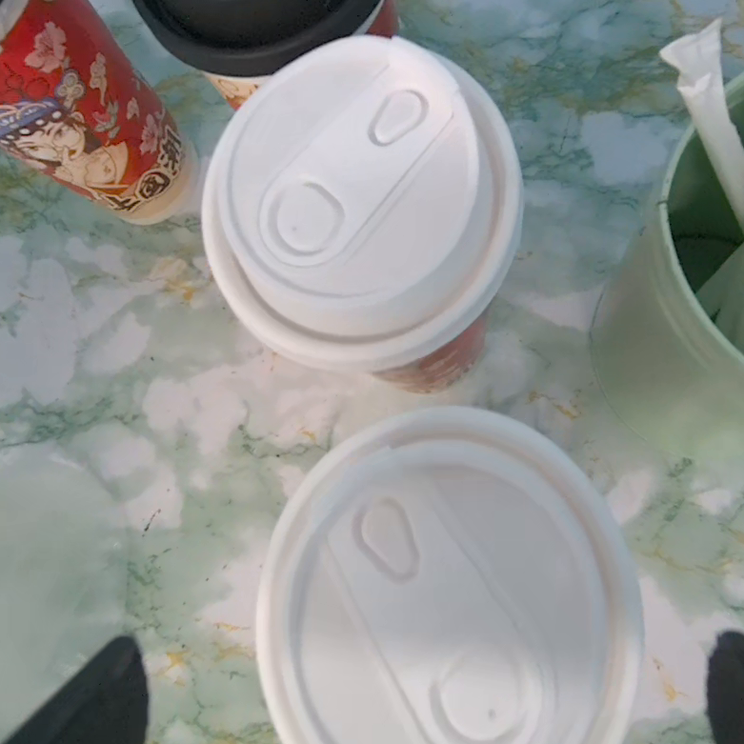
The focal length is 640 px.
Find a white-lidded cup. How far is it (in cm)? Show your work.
Pixel: (363, 194)
Edges: (214, 154), (512, 255)
Size in pixels = √((512 − 214)² + (255 − 154)²) = 315 px
Physical size ≈ 8.7 cm
Distance from the camera = focal length × physical size ÷ size in pixels = 640 × 8.7 ÷ 315 = 17.7 cm
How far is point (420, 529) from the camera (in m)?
0.142
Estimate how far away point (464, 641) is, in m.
0.136
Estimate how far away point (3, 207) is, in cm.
37.9
